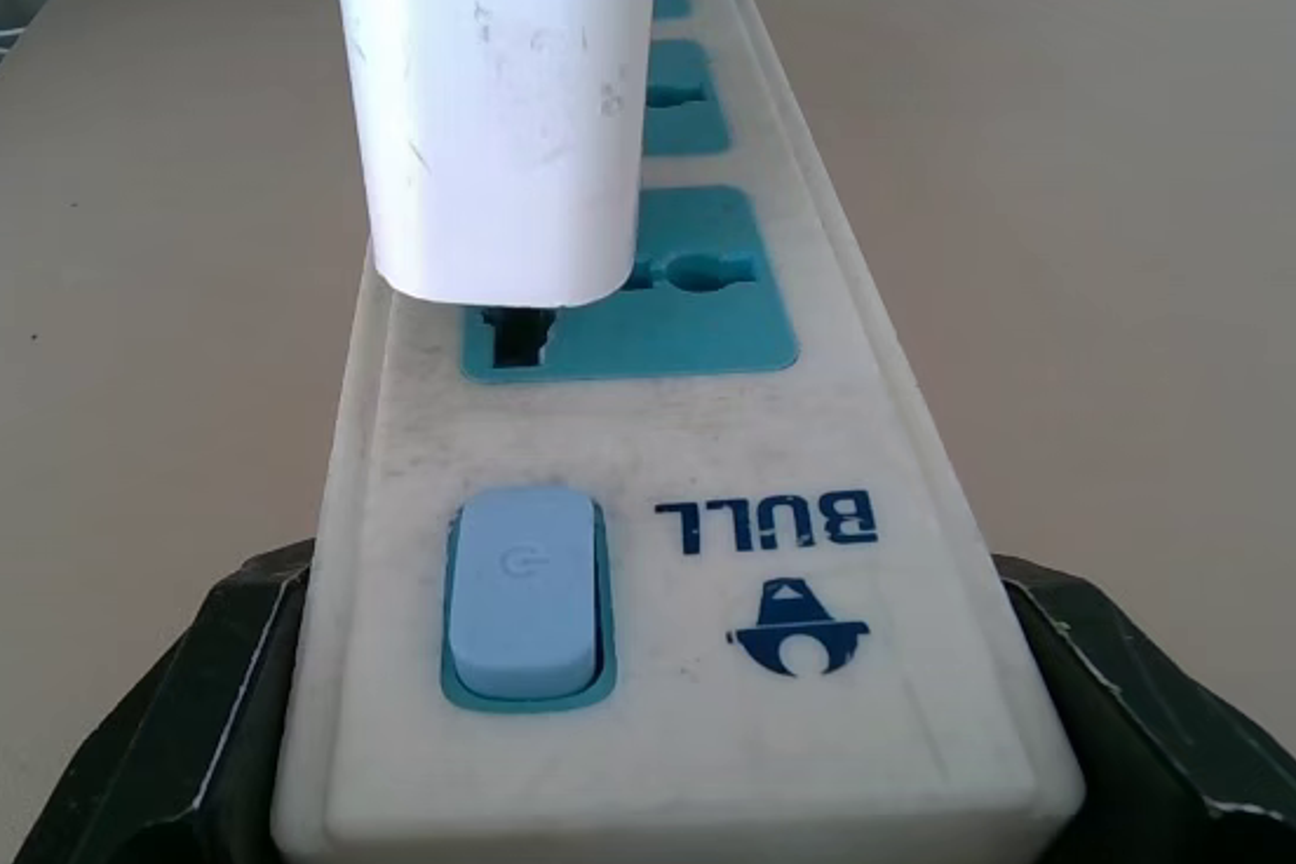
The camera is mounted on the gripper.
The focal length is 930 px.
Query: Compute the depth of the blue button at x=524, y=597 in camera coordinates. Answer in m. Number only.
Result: 0.068
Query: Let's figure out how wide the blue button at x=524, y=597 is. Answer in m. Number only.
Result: 0.012
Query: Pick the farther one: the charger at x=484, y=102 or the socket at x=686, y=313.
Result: socket
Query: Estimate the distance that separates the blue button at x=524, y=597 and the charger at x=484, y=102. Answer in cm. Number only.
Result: 3.6
